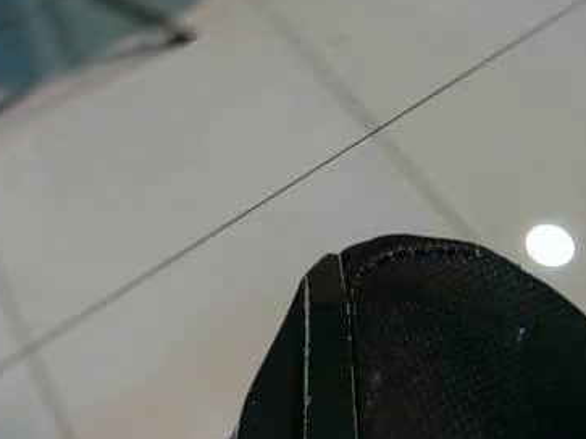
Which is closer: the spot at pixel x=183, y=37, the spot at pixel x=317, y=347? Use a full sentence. Of the two, the spot at pixel x=183, y=37 and the spot at pixel x=317, y=347, the one nearest the camera is the spot at pixel x=317, y=347.
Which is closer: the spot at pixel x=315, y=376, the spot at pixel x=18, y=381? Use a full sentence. Of the two, the spot at pixel x=315, y=376 and the spot at pixel x=18, y=381, the one nearest the camera is the spot at pixel x=315, y=376.
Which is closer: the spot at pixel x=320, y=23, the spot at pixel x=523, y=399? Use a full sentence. Of the two, the spot at pixel x=320, y=23 and the spot at pixel x=523, y=399, the one nearest the camera is the spot at pixel x=523, y=399.
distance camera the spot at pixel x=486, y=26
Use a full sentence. The distance between the lens and the spot at pixel x=486, y=26 is 95.3 cm.
